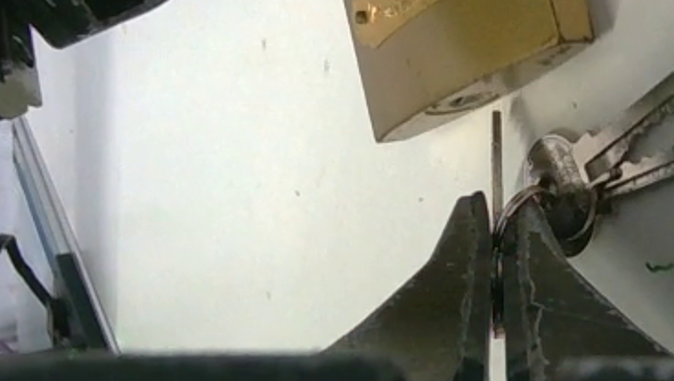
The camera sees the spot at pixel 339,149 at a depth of 226 mm.
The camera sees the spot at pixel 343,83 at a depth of 218 mm.
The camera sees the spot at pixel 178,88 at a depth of 346 mm.
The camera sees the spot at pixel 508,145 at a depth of 159 mm.
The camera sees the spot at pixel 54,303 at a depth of 578 mm.
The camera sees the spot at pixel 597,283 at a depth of 142 mm.
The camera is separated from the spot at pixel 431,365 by 75 mm.
